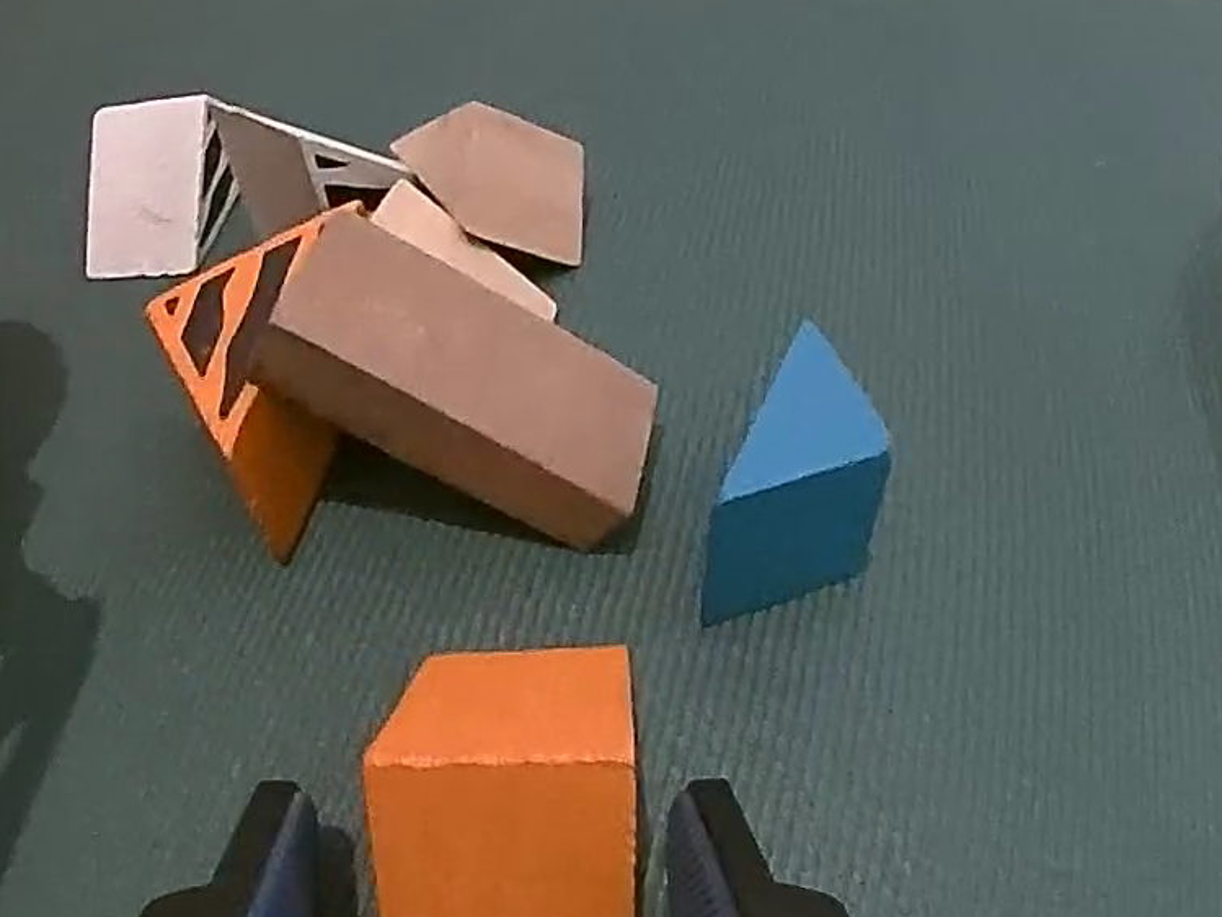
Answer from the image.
Input: With the gripper fingers opening to 5.4 cm, is the brown block located at 380,343 too wide to fit between them?
A) No
B) Yes
Output: A
Input: Which way does the brown block located at 380,343 have to go in the picture to reach the orange block located at 508,762? Up or down?
A) down
B) up
Output: A
